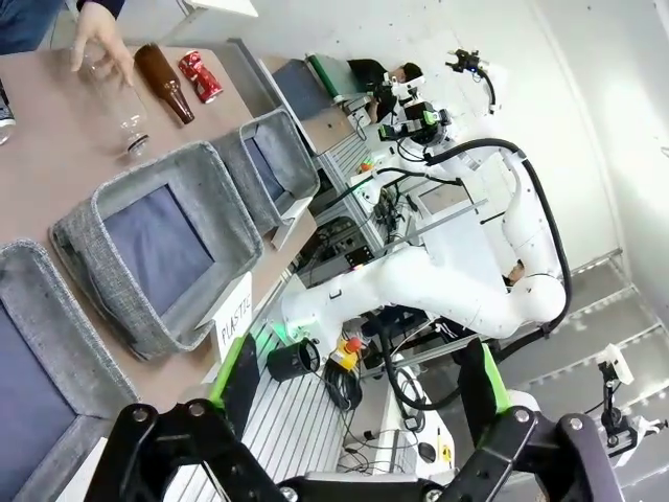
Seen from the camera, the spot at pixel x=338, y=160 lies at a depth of 2.09 metres.
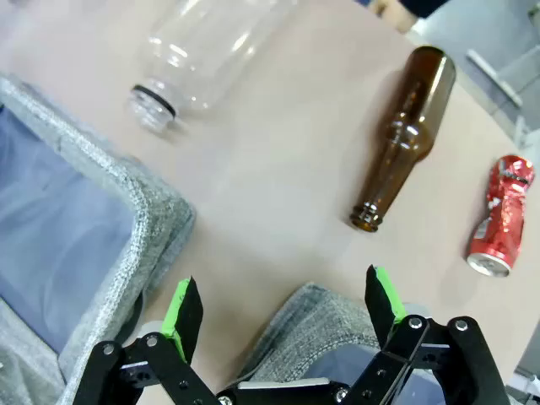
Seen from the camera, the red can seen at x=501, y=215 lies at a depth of 0.24 metres.
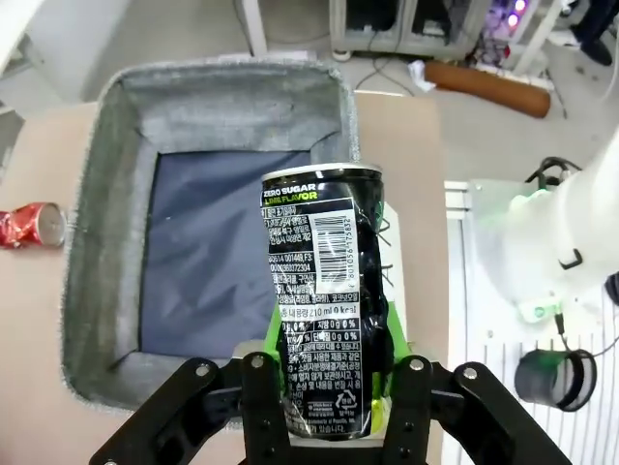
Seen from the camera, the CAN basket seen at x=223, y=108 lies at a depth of 0.32 metres.
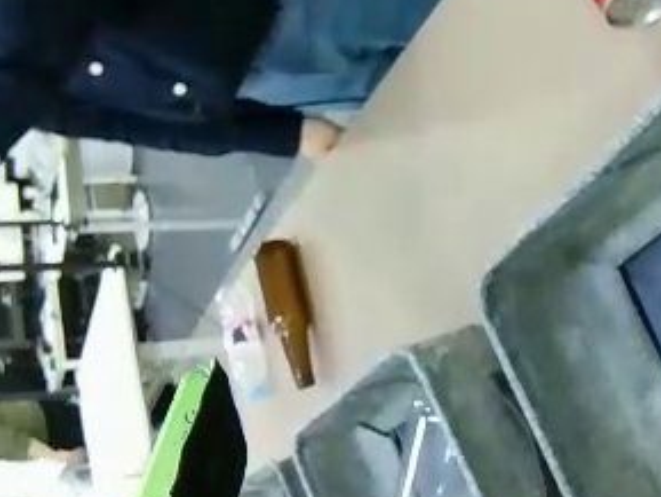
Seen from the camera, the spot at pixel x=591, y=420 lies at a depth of 0.52 metres.
